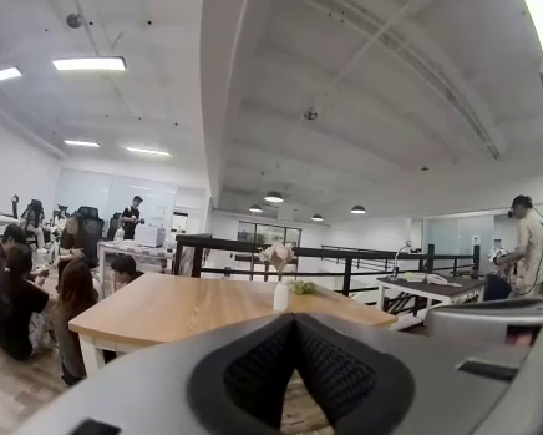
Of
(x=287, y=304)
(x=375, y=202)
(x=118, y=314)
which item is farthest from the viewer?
(x=375, y=202)

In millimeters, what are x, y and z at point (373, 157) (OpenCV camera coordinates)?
(2778, -1670, 4644)

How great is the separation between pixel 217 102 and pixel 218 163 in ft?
5.18

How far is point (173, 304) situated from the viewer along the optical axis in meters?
0.68

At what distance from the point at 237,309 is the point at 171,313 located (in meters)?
0.27

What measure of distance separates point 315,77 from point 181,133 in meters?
3.84

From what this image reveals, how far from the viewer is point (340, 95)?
278.8 centimetres

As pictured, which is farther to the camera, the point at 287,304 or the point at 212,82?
the point at 212,82

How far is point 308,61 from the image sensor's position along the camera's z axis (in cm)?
223.0

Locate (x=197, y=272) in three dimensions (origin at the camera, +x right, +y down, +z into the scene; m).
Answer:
(-0.557, 0.408, 1.333)

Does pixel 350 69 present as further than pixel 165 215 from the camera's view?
No

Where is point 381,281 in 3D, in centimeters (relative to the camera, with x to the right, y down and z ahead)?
(110.5, 64.3, 165.7)

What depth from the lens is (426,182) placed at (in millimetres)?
4799

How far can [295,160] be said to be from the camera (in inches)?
215.96

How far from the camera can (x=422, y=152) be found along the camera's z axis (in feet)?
12.57

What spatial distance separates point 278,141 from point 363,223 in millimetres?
4177

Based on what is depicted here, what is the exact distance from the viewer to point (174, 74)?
8.744 ft

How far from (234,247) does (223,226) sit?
14.642 ft

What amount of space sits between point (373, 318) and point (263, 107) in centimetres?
384.4

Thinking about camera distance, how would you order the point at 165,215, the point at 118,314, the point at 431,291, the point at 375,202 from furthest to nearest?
the point at 375,202 → the point at 165,215 → the point at 431,291 → the point at 118,314

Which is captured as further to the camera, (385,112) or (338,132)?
(338,132)

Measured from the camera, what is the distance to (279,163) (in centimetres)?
577.8

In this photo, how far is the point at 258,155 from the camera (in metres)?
5.39
